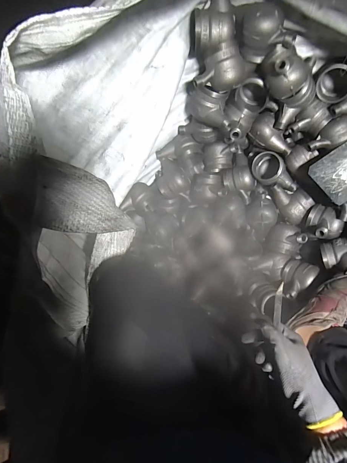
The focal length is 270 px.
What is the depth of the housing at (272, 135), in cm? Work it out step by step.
Endpoints: (262, 112), (284, 156)
True span ≈ 12.8 cm
Span in the image = sqrt((284 - 262)^2 + (156 - 112)^2) = 49 px
Distance = focal length * true span / span in the image = 270 * 12.8 / 49 = 70.5 cm
